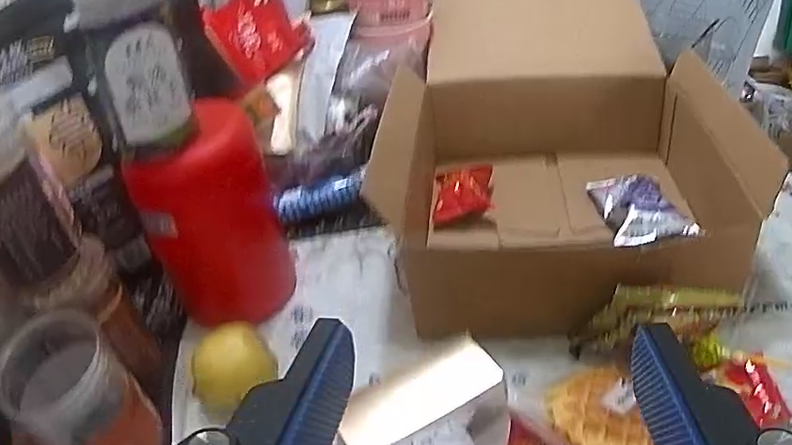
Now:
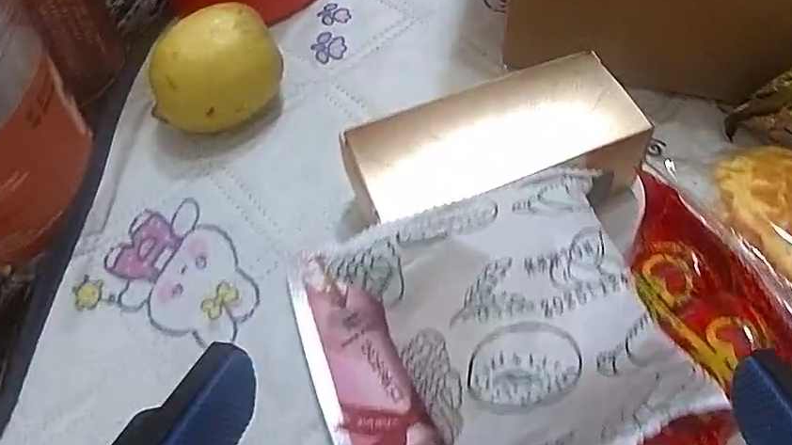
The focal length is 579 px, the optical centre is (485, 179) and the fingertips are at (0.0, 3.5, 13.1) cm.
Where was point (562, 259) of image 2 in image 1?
out of view
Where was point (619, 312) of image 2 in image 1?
out of view
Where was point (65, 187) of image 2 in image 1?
out of view
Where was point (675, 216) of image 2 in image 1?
[523, 427]
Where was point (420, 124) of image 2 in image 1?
[367, 400]
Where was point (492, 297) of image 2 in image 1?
out of view
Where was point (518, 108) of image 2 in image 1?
[422, 381]
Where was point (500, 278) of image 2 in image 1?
out of view
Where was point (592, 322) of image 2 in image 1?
out of view
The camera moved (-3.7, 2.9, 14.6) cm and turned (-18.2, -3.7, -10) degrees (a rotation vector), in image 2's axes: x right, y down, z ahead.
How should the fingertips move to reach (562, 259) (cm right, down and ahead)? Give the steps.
Same point in image 1: out of view, so can't triangulate
Estimated depth ~ 14.6 cm
Right of the camera = (x - centre x) * depth / focal length = (562 - 485) * 14.6 / 579 = 1.9 cm
Down from the camera = (y - centre y) * depth / focal length = (259 - 179) * 14.6 / 579 = 2.0 cm
Offset = (right, down, depth) - fingertips = (1.9, 2.0, 14.6) - (0.0, 3.5, 13.1) = (1.9, -1.5, 1.5) cm
Between the fingers? no
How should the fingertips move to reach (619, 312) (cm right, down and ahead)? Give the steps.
Same point in image 1: out of view, so can't triangulate
Estimated depth ~ 13.8 cm
Right of the camera ~ 3.3 cm
Down from the camera ~ 3.3 cm
Offset = (right, down, depth) - fingertips = (3.3, 3.3, 13.8) - (0.0, 3.5, 13.1) = (3.3, -0.2, 0.7) cm
Between the fingers? maybe
